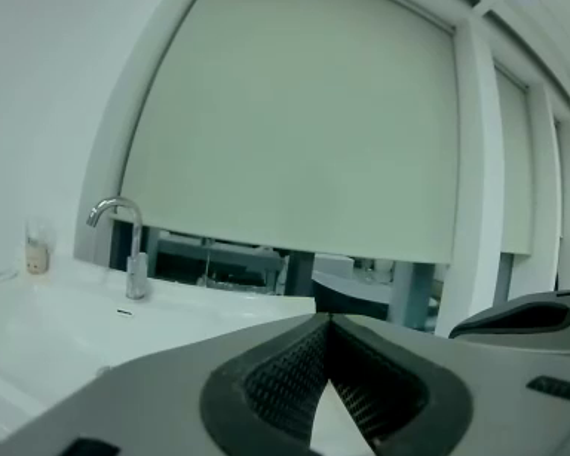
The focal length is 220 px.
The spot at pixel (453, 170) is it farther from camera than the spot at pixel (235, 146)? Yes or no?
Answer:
Yes
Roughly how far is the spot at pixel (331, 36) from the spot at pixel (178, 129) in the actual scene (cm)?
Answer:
Just about 81.0 centimetres.
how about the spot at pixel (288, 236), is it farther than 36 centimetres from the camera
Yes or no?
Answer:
Yes
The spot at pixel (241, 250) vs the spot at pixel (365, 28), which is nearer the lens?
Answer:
The spot at pixel (365, 28).
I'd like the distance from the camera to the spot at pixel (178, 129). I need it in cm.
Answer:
76.2 centimetres or so.
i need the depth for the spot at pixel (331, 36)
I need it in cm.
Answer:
Depth: 81.9 centimetres.
